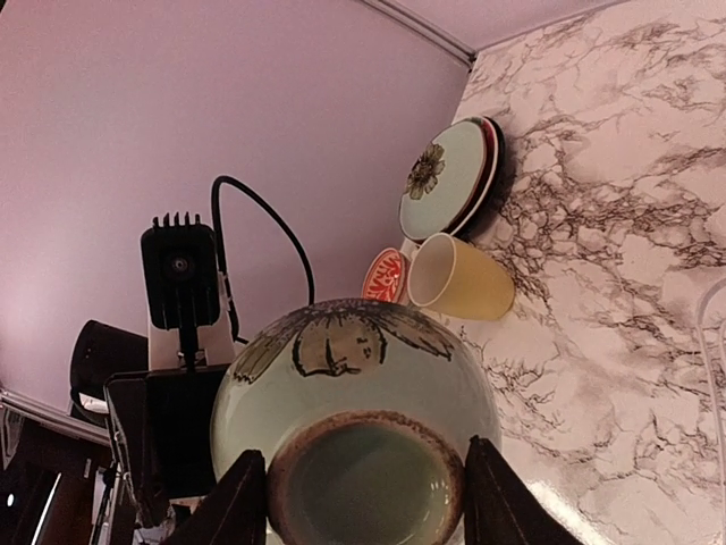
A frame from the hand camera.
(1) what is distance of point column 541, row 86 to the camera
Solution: About 18.2 in from the camera.
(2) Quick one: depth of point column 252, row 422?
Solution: Somewhere near 4.1 in.
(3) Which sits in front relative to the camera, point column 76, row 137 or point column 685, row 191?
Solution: Point column 685, row 191 is in front.
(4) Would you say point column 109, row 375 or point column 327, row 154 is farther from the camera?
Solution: Point column 327, row 154 is the farther one.
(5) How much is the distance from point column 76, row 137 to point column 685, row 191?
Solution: Roughly 33.5 in in a straight line.
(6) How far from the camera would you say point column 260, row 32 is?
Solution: Somewhere near 24.1 in.
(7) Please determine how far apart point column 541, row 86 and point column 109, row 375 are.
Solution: Straight line: 23.2 in.
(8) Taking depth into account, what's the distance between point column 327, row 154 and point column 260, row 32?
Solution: approx 10.6 in
